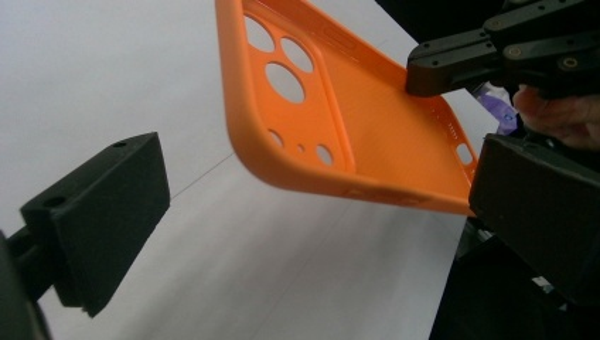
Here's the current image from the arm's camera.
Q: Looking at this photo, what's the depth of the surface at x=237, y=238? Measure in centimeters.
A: 19.6 cm
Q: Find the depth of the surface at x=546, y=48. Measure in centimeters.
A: 14.5 cm
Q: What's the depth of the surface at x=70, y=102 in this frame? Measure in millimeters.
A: 185 mm
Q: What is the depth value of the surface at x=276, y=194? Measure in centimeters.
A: 22.4 cm
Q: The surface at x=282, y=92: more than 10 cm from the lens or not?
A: yes
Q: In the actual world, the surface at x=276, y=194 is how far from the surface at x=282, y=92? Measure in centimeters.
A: 9.9 cm
